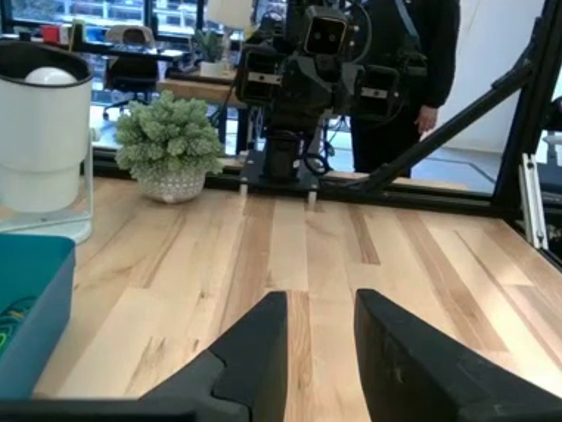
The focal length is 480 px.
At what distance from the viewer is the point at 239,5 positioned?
2.249 meters

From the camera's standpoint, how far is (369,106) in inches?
23.15

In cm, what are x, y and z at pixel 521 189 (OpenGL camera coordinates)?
(36.3, 3.2, -71.8)

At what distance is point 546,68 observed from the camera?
2.280 feet

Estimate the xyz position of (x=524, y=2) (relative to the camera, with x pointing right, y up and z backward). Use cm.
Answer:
(192.0, 164.4, -379.3)

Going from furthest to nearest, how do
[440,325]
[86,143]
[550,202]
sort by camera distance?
[550,202] > [86,143] > [440,325]

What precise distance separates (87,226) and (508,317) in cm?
46.6

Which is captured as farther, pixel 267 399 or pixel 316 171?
pixel 316 171

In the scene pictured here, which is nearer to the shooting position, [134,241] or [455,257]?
[134,241]

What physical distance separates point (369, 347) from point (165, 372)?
0.291m

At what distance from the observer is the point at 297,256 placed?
1.829ft

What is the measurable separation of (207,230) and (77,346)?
0.840 ft

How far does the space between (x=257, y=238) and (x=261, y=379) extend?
20.73 inches

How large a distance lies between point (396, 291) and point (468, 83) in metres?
3.973

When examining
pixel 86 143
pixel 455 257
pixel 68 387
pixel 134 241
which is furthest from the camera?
pixel 455 257

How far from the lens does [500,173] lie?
0.759 m

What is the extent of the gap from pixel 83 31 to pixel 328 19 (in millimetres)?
3570

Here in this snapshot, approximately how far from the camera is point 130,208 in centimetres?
63.8

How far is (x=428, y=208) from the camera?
30.28 inches

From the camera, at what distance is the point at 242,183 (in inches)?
29.28

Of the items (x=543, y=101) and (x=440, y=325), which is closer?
(x=440, y=325)

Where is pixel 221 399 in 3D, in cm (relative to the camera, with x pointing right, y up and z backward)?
(-0.7, -2.4, -5.9)

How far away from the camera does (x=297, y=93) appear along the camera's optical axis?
0.549 meters
